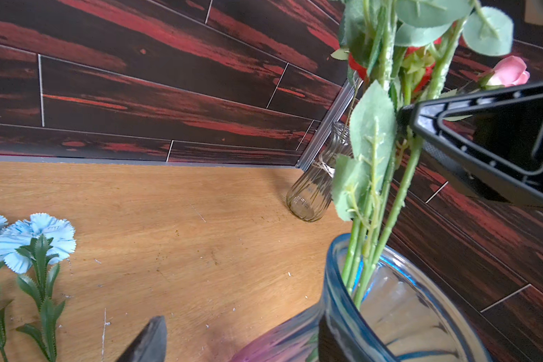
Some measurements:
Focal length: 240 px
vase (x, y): (x=329, y=282)
